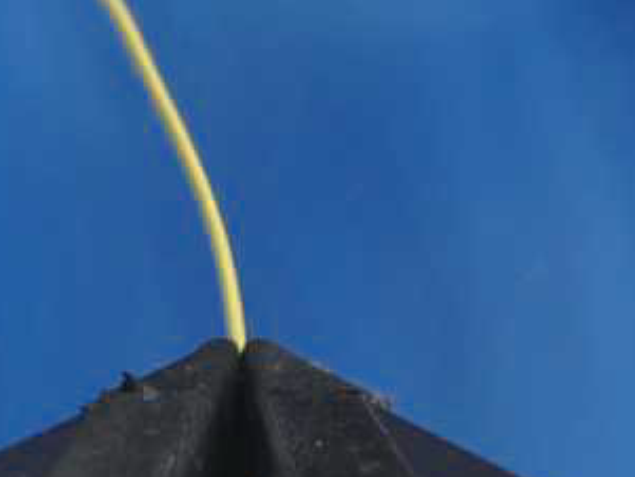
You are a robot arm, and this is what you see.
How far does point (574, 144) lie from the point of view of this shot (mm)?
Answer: 335
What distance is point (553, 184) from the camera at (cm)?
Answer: 32.8
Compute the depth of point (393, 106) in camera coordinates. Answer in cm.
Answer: 32.1
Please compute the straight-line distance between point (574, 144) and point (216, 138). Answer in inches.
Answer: 3.6
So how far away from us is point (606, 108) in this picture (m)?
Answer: 0.343
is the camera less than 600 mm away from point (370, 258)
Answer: yes
